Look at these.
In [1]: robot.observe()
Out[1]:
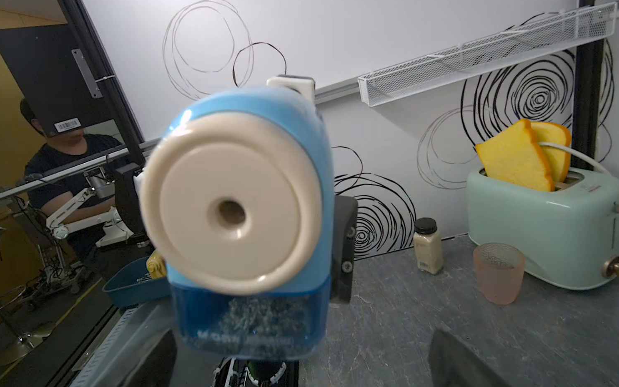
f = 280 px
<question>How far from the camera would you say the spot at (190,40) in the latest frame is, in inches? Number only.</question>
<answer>23.4</answer>
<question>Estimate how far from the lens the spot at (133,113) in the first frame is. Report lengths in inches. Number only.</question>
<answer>25.4</answer>
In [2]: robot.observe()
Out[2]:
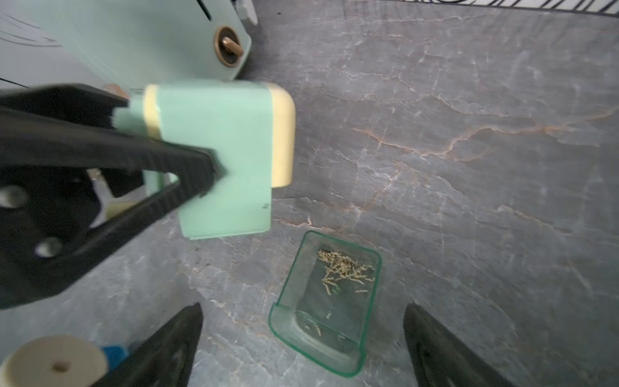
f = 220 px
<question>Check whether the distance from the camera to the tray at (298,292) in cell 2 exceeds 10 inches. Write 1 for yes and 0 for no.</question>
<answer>0</answer>
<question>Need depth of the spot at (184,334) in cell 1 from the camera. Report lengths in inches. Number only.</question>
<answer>3.8</answer>
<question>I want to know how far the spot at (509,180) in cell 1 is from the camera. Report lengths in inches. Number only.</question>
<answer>21.1</answer>
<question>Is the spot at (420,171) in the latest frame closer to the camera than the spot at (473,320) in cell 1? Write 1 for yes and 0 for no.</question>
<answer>1</answer>
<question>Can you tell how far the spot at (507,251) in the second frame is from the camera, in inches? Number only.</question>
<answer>5.1</answer>
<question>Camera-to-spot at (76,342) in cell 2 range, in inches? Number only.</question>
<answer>5.6</answer>
